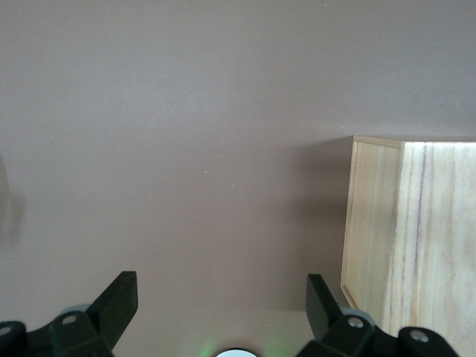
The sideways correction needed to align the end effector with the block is 0.259 m to the right.
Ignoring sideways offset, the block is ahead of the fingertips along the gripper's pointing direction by 0.251 m.
